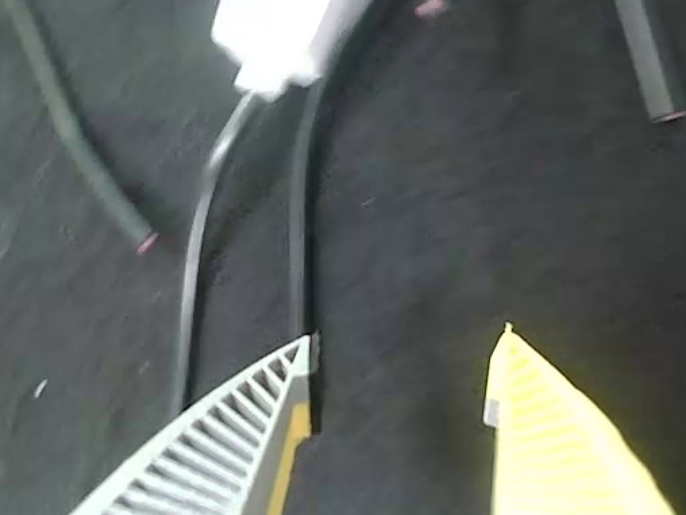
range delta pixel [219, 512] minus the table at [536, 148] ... -2.2 in.
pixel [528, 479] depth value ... 3.5 in.
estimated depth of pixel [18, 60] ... 8.0 in.
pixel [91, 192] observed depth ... 7.3 in.
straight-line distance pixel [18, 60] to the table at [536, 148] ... 6.7 in.
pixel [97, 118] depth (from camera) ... 7.4 in.
